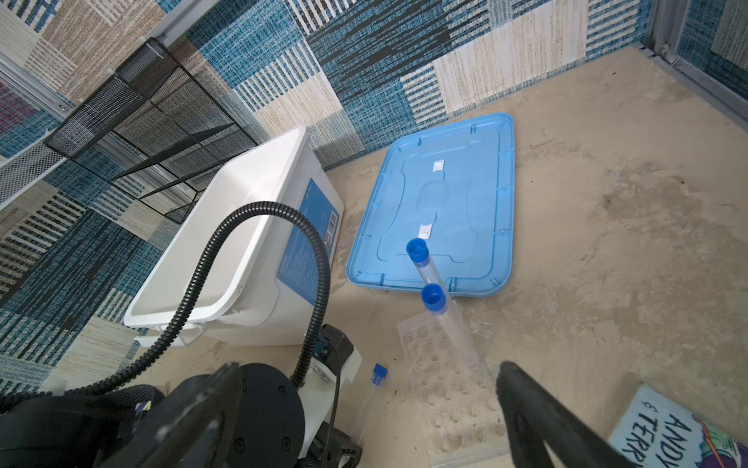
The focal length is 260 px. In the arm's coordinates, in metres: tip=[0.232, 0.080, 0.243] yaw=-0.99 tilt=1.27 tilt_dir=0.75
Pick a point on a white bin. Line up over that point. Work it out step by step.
White bin: at (253, 307)
Where the gripper would land: (484, 451)
Gap right in the image ≈ -0.203 m
Gap up in the image ≈ 0.124 m
Image right, in the arm's axes = (cos(yaw), sin(yaw)) = (cos(-0.99), sin(-0.99)) = (0.549, -0.836)
Image up, in the arm's axes = (-sin(yaw), cos(yaw)) = (0.836, 0.549)
Move = gap right · image right + gap up · image up = -0.203 · (0.549, -0.836) + 0.124 · (0.836, 0.549) = (-0.008, 0.238) m
New position = tip + move = (0.232, 0.080) + (-0.008, 0.238) = (0.224, 0.318) m
Distance to move = √((-0.008)² + 0.238²) = 0.238 m
Lined up before moving (within 0.02 m)? 0.238 ≥ 0.02, so no
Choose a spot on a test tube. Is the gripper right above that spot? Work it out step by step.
Test tube: at (380, 371)
Where the gripper would land: (484, 451)
Gap right in the image ≈ -0.101 m
Gap up in the image ≈ 0.078 m
Image right, in the arm's axes = (cos(yaw), sin(yaw)) = (cos(-0.99), sin(-0.99)) = (0.549, -0.836)
Image up, in the arm's axes = (-sin(yaw), cos(yaw)) = (0.836, 0.549)
Move = gap right · image right + gap up · image up = -0.101 · (0.549, -0.836) + 0.078 · (0.836, 0.549) = (0.010, 0.127) m
New position = tip + move = (0.232, 0.080) + (0.010, 0.127) = (0.242, 0.207) m
Distance to move = √(0.010² + 0.127²) = 0.127 m
Lined up (within 0.02 m)? 0.127 ≥ 0.02, so no
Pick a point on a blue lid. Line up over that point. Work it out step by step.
Blue lid: at (445, 179)
Where the gripper would land: (484, 451)
Gap right in the image ≈ 0.039 m, after correcting for the viewing angle (in raw pixels, the point is left of the landing spot)
Gap up in the image ≈ 0.346 m
Image right, in the arm's axes = (cos(yaw), sin(yaw)) = (cos(-0.99), sin(-0.99)) = (0.549, -0.836)
Image up, in the arm's axes = (-sin(yaw), cos(yaw)) = (0.836, 0.549)
Move = gap right · image right + gap up · image up = 0.039 · (0.549, -0.836) + 0.346 · (0.836, 0.549) = (0.311, 0.157) m
New position = tip + move = (0.232, 0.080) + (0.311, 0.157) = (0.543, 0.237) m
Distance to move = √(0.311² + 0.157²) = 0.348 m
Lined up before moving (within 0.02 m)? 0.348 ≥ 0.02, so no
